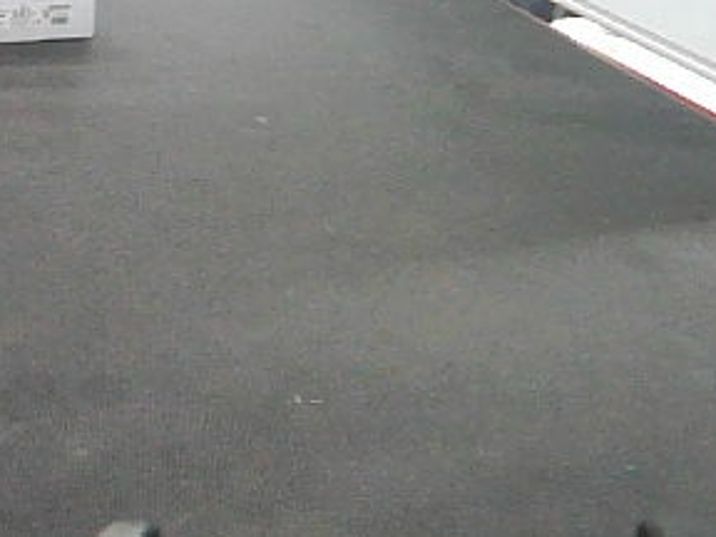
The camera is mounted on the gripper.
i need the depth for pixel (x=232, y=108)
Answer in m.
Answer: 1.044
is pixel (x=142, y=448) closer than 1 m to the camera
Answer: yes
